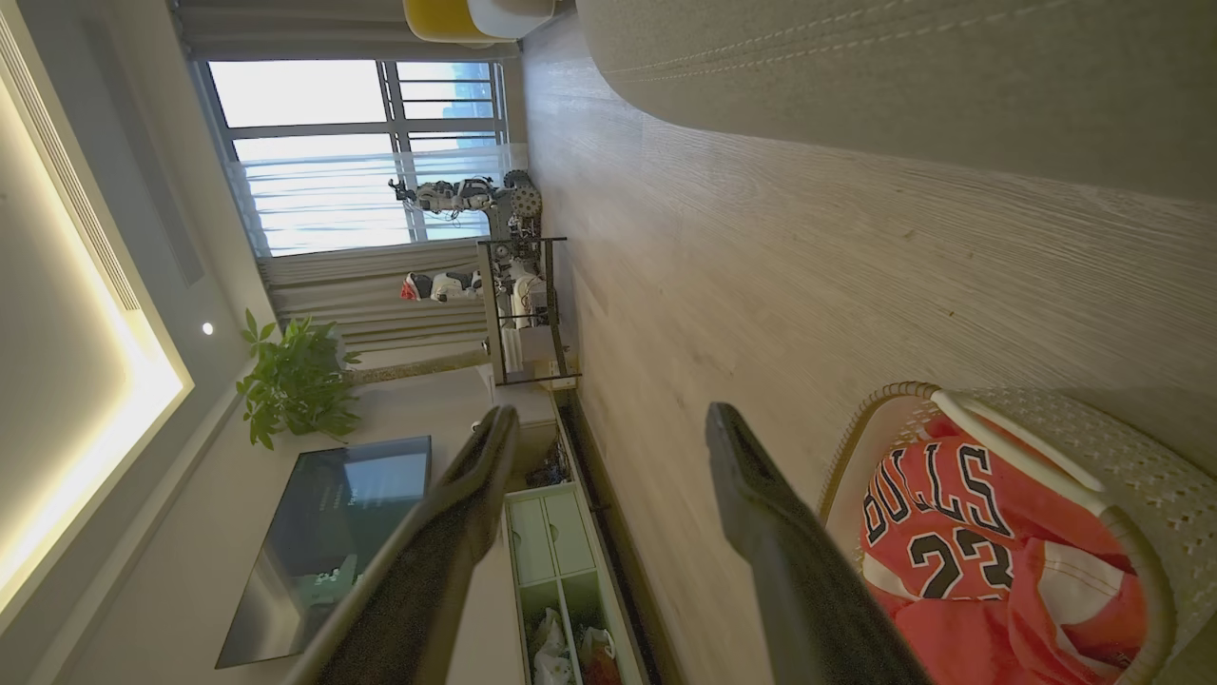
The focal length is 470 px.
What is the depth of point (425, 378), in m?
3.51
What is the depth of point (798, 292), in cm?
69.5
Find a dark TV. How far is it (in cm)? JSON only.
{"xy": [357, 486], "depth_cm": 268.1}
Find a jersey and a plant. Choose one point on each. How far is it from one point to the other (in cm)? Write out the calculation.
Jersey: at (999, 577), depth ≈ 33.3 cm
Plant: at (293, 388), depth ≈ 339.8 cm
Difference across the image ≈ 256.7 cm
Depth difference = 339.8 - 33.3 = 306.5 cm
Straight-line distance = √(difference across the image² + depth difference²) = √(256.7² + 306.5²) = 399.8 cm
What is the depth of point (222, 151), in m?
3.22
